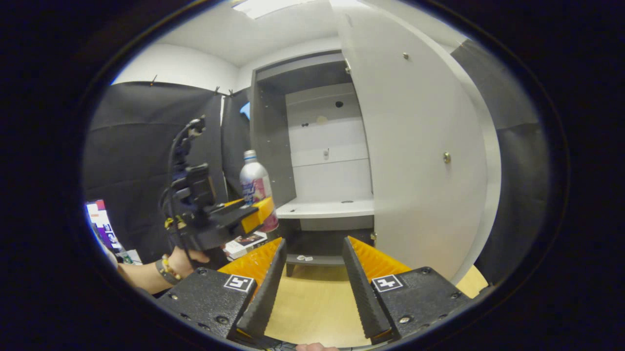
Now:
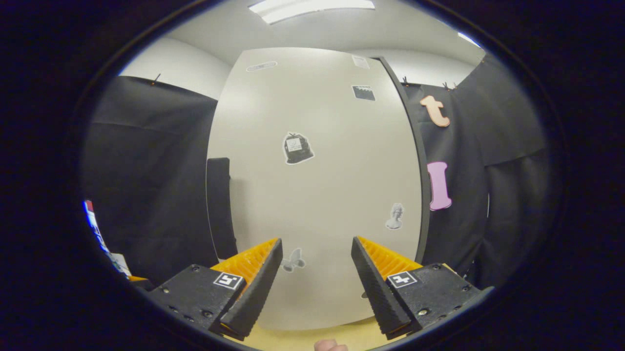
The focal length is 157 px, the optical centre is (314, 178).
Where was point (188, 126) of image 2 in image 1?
[189, 117]
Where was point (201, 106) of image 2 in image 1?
[201, 97]
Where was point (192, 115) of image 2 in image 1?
[193, 106]
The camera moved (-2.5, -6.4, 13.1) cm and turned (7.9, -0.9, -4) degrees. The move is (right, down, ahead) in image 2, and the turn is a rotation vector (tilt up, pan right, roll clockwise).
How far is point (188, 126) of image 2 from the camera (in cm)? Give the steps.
Match in image 1: (189, 117)
Lens distortion: too large to triangulate
Depth ≈ 78.2 cm
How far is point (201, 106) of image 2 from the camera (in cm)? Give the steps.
Match in image 1: (201, 97)
Lens distortion: too large to triangulate
Depth ≈ 84.7 cm
